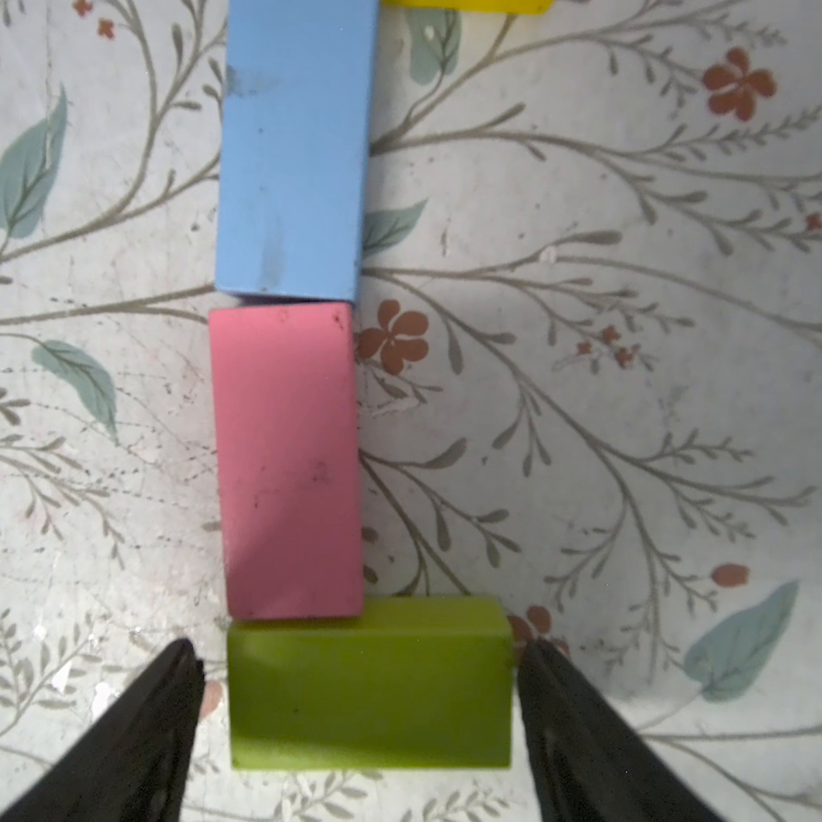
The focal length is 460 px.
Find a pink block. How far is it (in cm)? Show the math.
Position in the image: (288, 462)
Edge pixels: (279, 305), (297, 618)
Size in the image = sqrt((297 - 279)^2 + (618 - 305)^2) = 314 px
Actual size ≈ 6.0 cm
Distance = focal length * actual size / size in the image = 460 * 6.0 / 314 = 8.8 cm
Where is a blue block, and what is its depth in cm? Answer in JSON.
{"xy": [292, 151], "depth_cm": 9.0}
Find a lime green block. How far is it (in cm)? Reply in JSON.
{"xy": [368, 684], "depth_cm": 9.7}
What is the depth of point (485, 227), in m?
0.104
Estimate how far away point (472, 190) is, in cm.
10.4
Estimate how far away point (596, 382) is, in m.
0.106
